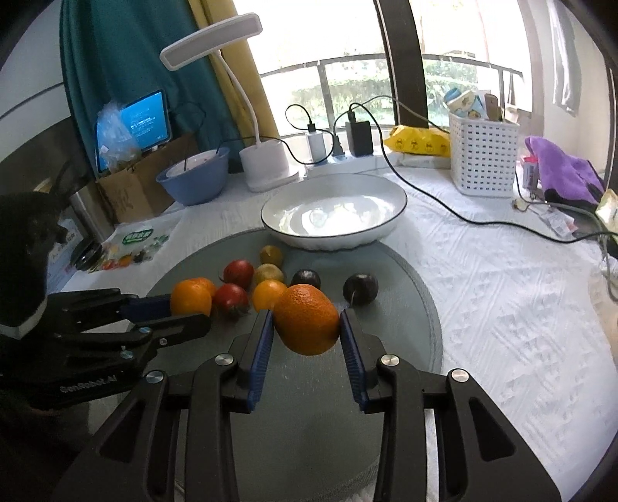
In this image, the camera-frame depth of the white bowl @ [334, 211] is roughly 12 inches.
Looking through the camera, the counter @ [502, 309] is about 6 inches away.
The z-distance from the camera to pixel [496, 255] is 7 inches.
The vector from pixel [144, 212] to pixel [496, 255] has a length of 24 inches.
